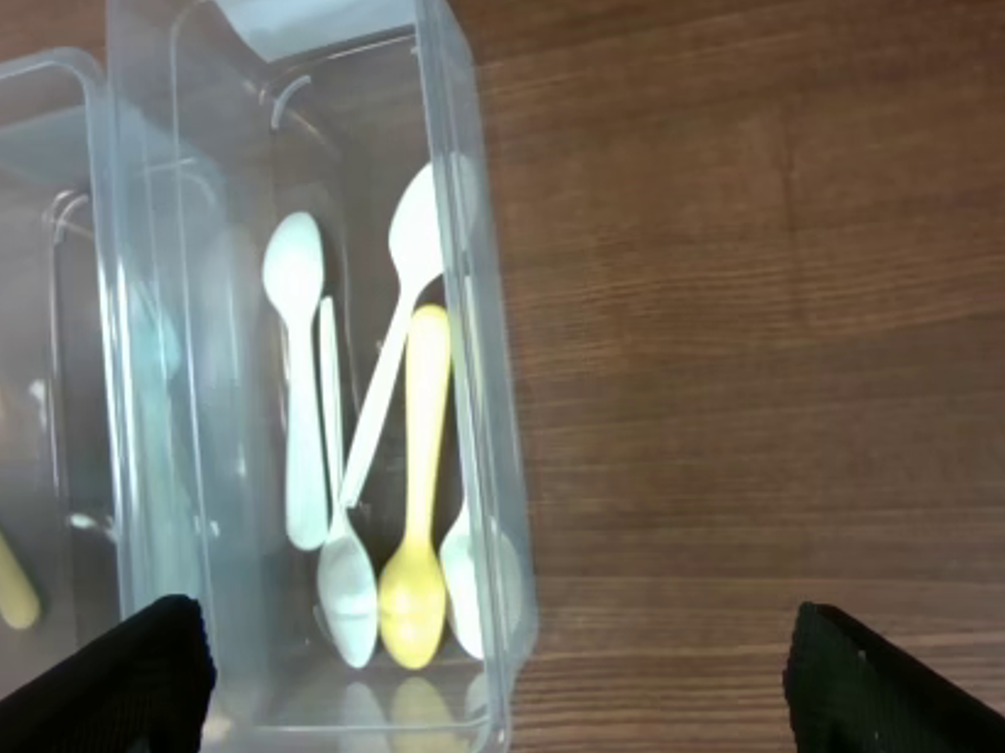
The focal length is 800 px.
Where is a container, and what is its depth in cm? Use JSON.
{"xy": [284, 96], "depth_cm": 39.7}
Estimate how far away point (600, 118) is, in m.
0.357
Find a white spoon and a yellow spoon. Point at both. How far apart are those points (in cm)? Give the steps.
White spoon: at (294, 255), depth ≈ 37.8 cm
Yellow spoon: at (414, 578), depth ≈ 34.4 cm
Difference across the image ≈ 15.6 cm
Depth difference = 37.8 − 34.4 = 3.4 cm
Distance = √(difference across the image² + depth difference²) = √(15.6² + 3.4²) = 16.0 cm
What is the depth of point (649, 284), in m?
0.344
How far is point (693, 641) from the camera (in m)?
0.325
